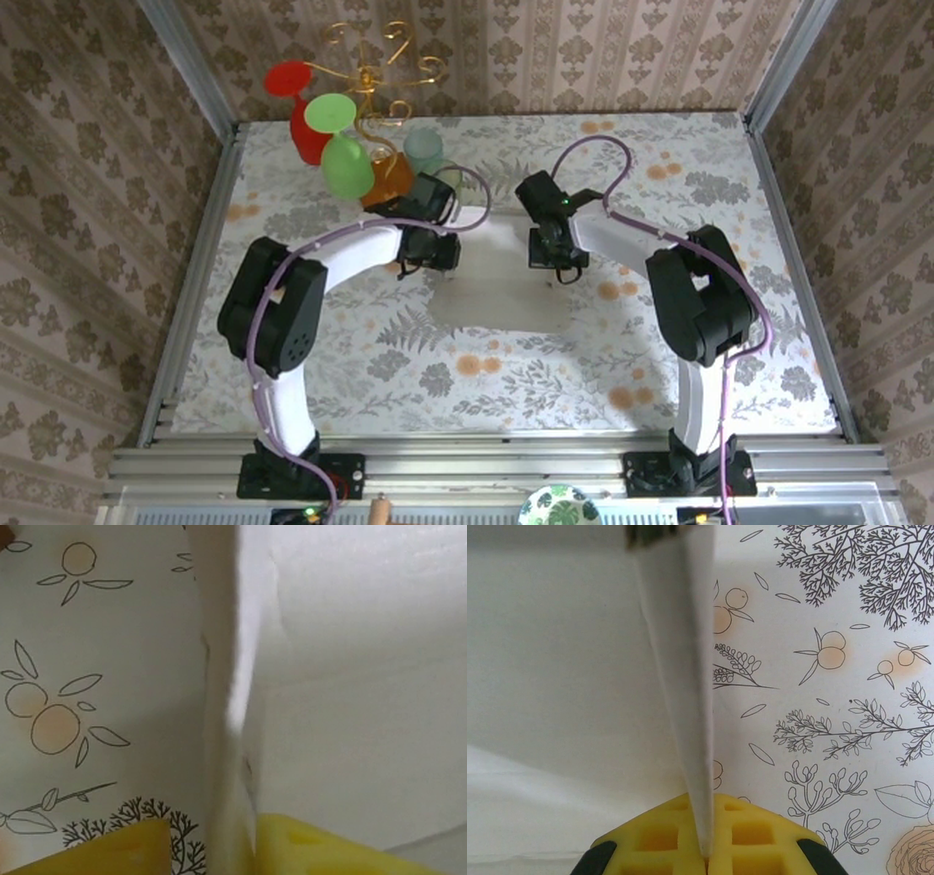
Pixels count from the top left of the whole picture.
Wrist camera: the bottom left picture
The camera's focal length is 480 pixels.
lateral/vertical alignment correction for the paper box seen at 397,592
Report lengths in cm. Answer: That's 4.9cm right and 3.4cm up.
Is the paper box seen at 397,592 still farther away than 2.6cm along the line the tool tip is pointing? True or false? Answer: True
